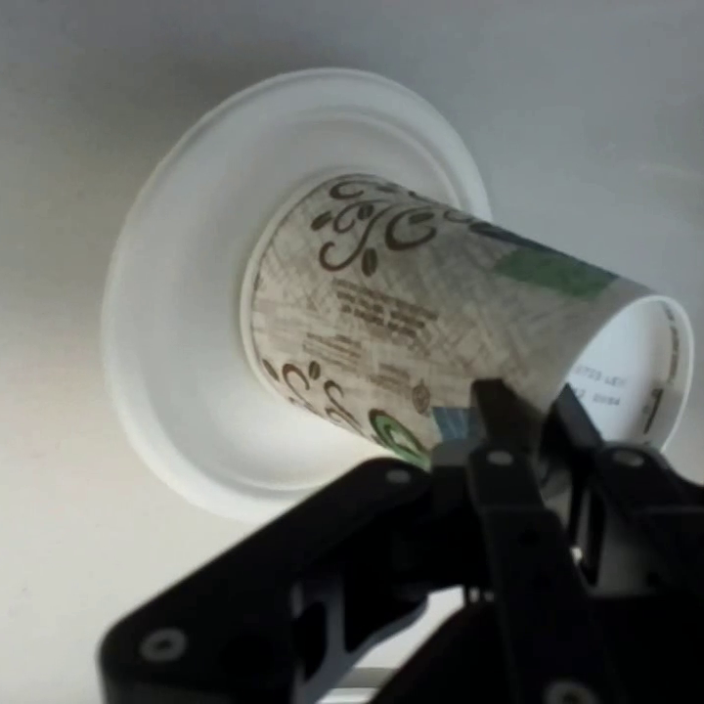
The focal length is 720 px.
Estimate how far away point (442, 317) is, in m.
0.171
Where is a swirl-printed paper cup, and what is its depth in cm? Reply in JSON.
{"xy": [408, 301], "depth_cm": 17.8}
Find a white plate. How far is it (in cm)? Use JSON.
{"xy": [242, 451], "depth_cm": 27.1}
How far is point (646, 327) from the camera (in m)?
0.189
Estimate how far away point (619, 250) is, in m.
0.308
